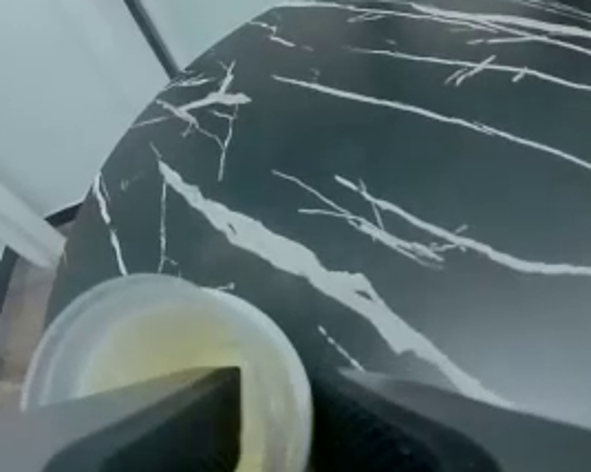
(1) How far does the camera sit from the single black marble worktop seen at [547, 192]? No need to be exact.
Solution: 17 cm
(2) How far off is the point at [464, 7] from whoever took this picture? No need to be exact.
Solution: 29 cm
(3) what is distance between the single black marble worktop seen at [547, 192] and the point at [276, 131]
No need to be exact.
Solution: 20 cm
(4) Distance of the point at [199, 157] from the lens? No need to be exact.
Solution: 27 cm
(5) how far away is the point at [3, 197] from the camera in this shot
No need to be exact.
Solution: 95 cm
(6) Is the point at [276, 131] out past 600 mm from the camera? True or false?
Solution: false
